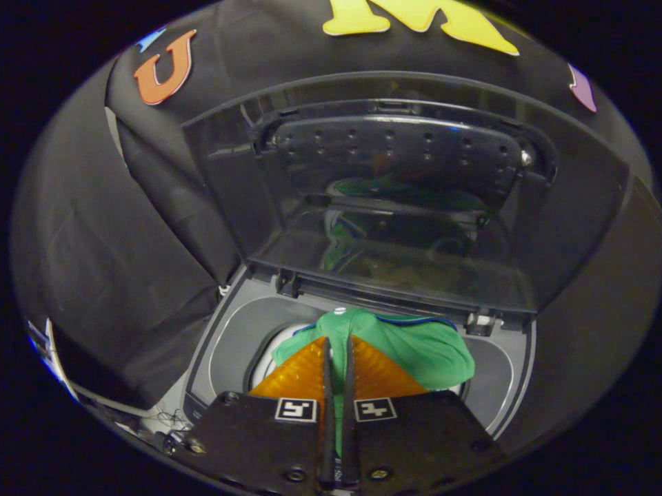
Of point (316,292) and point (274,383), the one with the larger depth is point (316,292).
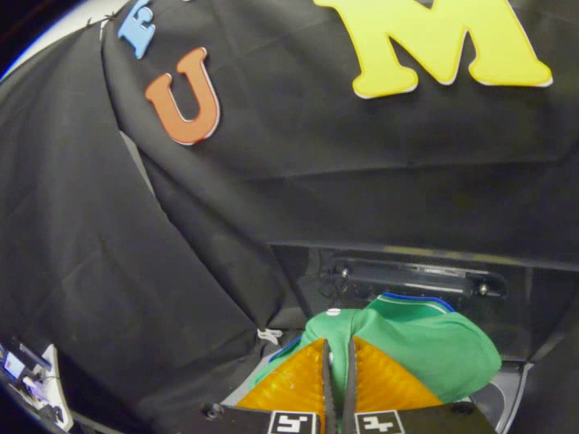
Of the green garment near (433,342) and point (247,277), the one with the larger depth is point (247,277).
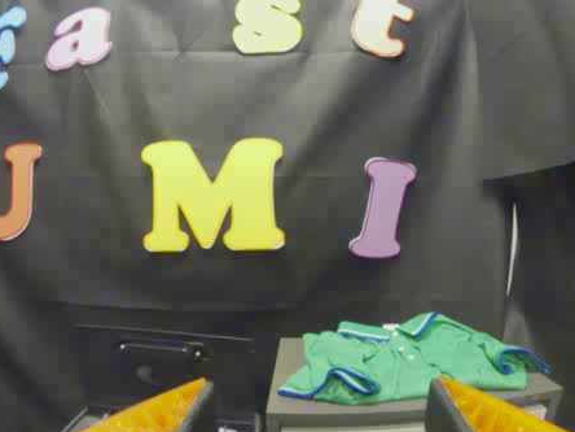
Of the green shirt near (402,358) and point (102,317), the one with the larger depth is point (102,317).
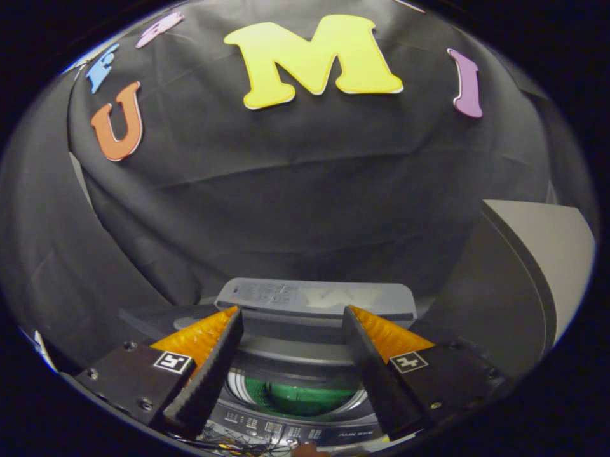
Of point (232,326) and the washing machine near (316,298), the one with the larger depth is the washing machine near (316,298).
